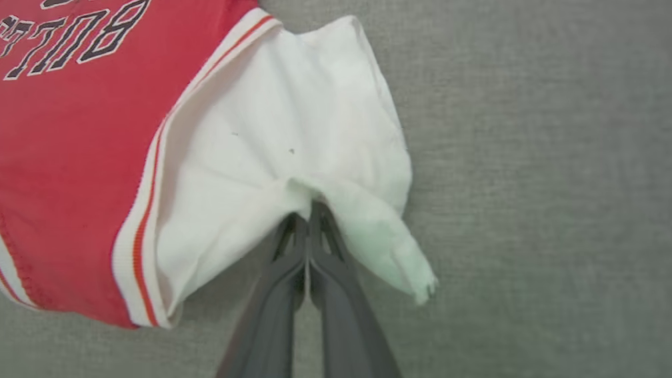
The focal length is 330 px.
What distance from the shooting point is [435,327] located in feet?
0.364

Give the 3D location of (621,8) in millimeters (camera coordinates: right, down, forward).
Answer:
(118, -75, 141)

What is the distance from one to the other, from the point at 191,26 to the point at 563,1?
0.186 metres

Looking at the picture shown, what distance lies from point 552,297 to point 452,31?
114mm

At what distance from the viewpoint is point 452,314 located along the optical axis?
11.4 centimetres

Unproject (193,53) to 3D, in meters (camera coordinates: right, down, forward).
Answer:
(-0.081, -0.078, 0.178)

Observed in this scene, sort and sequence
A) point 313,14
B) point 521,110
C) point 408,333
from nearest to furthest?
point 408,333 → point 521,110 → point 313,14

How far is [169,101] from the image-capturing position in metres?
0.174

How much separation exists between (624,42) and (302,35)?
138mm

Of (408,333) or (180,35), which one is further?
(180,35)

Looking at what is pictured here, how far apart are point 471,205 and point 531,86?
55 millimetres

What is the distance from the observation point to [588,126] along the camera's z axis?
0.127 meters

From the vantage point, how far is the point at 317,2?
0.170 m

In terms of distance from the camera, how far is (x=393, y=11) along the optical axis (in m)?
0.159

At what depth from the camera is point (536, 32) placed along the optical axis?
142 mm

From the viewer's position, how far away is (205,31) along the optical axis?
17.8 cm

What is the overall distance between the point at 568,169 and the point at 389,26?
9.7 cm

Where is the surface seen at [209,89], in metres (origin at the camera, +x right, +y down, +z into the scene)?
(-0.065, -0.052, 0.163)

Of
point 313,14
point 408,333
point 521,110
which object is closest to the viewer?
point 408,333

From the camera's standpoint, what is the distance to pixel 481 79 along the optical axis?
0.456ft

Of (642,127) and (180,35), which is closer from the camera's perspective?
(642,127)

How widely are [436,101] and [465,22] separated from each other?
0.042 metres
